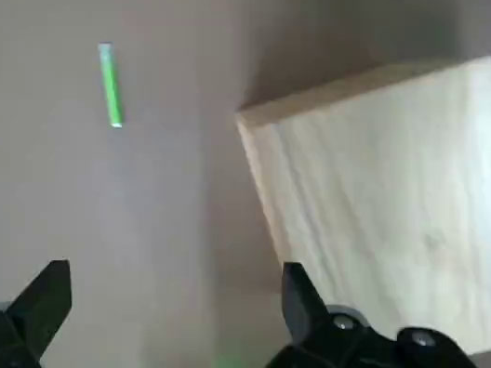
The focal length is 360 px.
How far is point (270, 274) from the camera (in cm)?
64.1
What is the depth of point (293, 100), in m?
0.492
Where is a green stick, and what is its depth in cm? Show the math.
Position in the image: (106, 49)
Edge pixels: (104, 43), (117, 128)
Size in pixels = √((117 − 104)² + (128 − 43)²) = 86 px
Real size ≈ 13.5 cm
Distance from the camera = focal length × real size ÷ size in pixels = 360 × 13.5 ÷ 86 = 56.5 cm
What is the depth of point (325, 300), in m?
0.429
